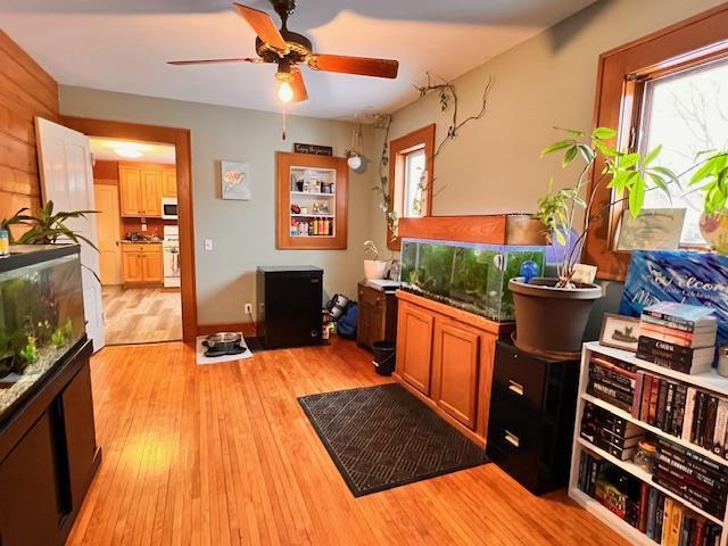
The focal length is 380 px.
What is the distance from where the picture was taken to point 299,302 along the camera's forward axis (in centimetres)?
401

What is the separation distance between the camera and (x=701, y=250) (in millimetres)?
1693

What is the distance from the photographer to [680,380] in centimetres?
144

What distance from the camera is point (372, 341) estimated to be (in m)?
3.85

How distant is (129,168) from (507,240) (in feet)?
24.1

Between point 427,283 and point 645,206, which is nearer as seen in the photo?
point 645,206

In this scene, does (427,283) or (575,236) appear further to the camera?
(427,283)

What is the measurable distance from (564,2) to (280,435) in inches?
118

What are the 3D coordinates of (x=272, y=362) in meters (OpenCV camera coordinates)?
(-0.87, 0.85, 3.61)

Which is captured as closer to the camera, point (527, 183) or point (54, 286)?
point (54, 286)

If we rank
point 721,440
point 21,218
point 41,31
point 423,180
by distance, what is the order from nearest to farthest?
point 721,440 < point 21,218 < point 41,31 < point 423,180

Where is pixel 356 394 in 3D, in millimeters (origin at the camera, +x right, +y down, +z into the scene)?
(-57, 938, 2943)

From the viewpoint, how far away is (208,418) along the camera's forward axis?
2541 mm

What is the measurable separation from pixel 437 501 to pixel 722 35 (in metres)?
2.36

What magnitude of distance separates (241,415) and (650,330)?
2361 millimetres

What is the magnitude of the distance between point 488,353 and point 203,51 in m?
2.87

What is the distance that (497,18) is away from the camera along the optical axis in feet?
7.50

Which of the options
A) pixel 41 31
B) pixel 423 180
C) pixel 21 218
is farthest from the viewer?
pixel 423 180

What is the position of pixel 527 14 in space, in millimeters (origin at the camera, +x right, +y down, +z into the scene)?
(955, -1514, 2225)

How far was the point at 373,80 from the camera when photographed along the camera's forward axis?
3234 millimetres

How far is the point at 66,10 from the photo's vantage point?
2279 mm

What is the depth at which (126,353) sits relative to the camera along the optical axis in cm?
377

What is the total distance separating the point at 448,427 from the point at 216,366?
2.14 meters
